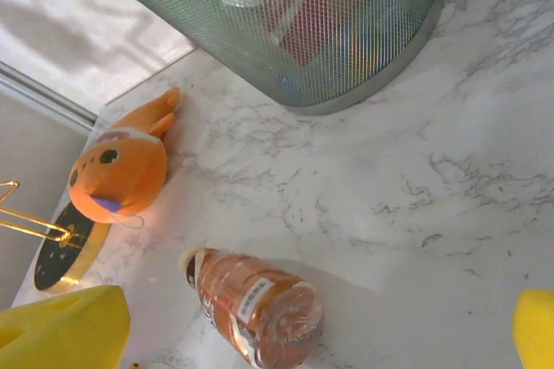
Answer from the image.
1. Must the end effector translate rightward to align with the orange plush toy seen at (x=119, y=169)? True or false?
False
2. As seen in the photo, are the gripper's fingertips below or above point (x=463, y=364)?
In the photo, the gripper's fingertips are above point (x=463, y=364).
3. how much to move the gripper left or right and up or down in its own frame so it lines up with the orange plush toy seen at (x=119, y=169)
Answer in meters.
Go 0.224 m left and 0.120 m down.
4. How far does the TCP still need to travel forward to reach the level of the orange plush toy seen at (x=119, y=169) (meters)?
0.315 m ahead.
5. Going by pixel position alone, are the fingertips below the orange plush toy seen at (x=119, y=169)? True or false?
True.
